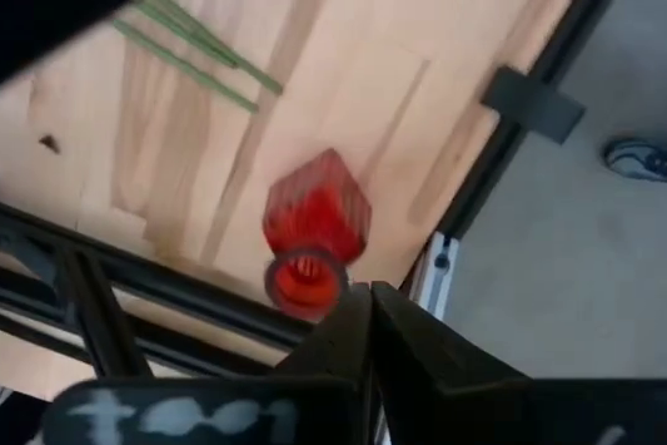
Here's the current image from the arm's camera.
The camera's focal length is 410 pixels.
Where is the red vase at (314, 226) left-right relative to the gripper fingers, and how far, in centimeters? Round it. Don't use digits. -> left by two centimetres
How far is the red vase at (314, 226) in front of your fingers, counting only the direction they point, in centimeters? Round it. Don't use digits. -> nine centimetres
